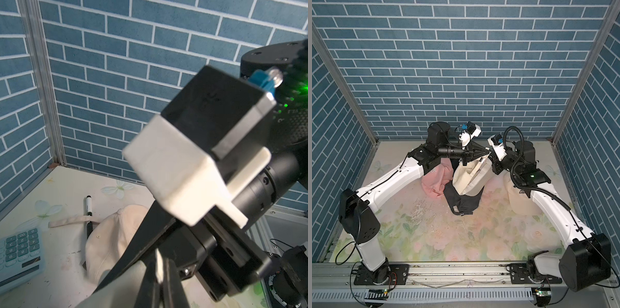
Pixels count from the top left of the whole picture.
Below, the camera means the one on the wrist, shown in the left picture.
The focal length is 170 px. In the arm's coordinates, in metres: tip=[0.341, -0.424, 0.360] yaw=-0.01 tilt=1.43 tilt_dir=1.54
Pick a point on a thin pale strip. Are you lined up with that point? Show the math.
Thin pale strip: at (160, 262)
Going straight down, the gripper lands at: (159, 262)
Gap right in the image: about -0.001 m
Gap up in the image: about -0.005 m
Image right, in the arm's axes = (cos(yaw), sin(yaw)) = (cos(-0.01), sin(-0.01)) = (1.000, -0.010)
Image up, in the arm's axes = (-sin(yaw), cos(yaw)) = (0.010, 1.000)
Move = gap right * image right + gap up * image up = -0.001 * (1.000, -0.010) + (-0.005) * (0.010, 1.000) = (-0.001, -0.005) m
New position = tip + move = (0.341, -0.424) + (-0.001, -0.005) = (0.340, -0.429) m
Distance to move = sqrt((-0.001)^2 + (-0.005)^2) = 0.005 m
Lined up (within 0.02 m)? 0.005 < 0.02, so yes
